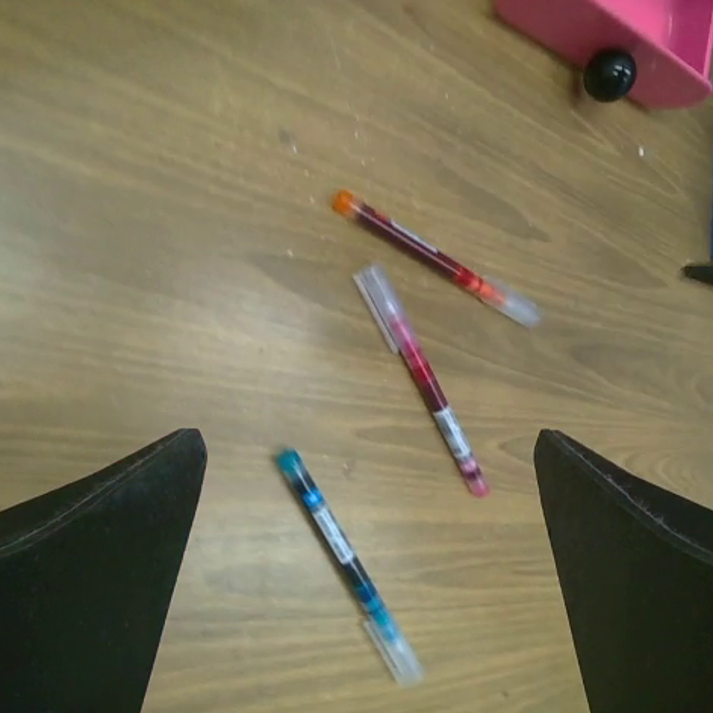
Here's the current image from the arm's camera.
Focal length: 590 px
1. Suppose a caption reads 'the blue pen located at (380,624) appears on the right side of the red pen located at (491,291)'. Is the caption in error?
yes
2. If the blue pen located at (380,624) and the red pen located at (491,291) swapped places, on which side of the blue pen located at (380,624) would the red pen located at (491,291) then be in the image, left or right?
left
